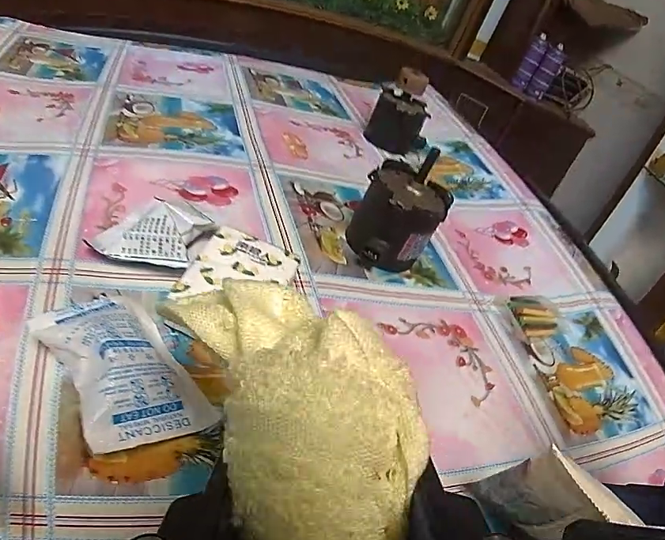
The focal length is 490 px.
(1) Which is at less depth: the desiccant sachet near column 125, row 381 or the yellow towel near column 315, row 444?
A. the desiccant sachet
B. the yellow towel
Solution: B
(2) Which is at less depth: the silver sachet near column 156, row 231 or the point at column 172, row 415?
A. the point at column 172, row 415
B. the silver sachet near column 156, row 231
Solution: A
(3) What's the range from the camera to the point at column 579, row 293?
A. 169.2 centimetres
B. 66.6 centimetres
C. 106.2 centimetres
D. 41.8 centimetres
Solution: D
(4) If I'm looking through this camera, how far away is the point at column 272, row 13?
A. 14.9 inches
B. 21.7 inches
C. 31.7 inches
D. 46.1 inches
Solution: D
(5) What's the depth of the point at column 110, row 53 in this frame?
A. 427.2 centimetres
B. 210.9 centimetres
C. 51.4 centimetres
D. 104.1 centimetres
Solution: C
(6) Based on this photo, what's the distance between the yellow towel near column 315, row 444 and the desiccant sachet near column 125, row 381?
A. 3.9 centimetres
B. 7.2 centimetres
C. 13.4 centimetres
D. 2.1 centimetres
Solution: C
